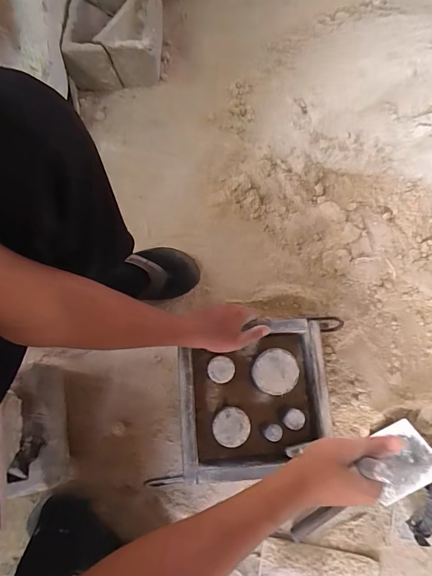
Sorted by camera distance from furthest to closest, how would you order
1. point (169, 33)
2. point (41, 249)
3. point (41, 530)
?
point (169, 33) → point (41, 530) → point (41, 249)

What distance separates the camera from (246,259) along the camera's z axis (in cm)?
76.2

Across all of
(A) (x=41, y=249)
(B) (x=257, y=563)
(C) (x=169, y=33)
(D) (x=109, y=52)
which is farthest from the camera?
(C) (x=169, y=33)

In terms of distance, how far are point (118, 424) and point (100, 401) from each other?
0.185ft

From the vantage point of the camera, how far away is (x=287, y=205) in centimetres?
77.3

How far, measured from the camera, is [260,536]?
33.9 centimetres

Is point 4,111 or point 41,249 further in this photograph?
point 41,249

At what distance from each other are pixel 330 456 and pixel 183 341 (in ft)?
0.816

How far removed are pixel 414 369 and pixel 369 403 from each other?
132mm

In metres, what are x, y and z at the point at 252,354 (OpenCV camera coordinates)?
(0.067, 0.121, 0.653)

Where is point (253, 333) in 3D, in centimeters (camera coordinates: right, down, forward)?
(6.1, 7.4, 58.1)

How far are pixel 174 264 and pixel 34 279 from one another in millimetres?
406

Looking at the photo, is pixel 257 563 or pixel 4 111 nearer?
pixel 4 111

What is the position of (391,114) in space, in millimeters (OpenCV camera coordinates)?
(332, -327, 693)

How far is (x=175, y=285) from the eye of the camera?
0.713 metres

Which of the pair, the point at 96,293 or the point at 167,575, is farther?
the point at 96,293

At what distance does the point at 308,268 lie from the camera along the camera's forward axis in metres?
0.747

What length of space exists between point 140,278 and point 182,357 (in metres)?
0.181

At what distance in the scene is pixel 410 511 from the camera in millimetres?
623

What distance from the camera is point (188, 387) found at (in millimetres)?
578

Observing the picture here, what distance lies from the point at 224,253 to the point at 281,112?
326 millimetres

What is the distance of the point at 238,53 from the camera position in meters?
0.927

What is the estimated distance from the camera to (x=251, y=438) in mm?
622
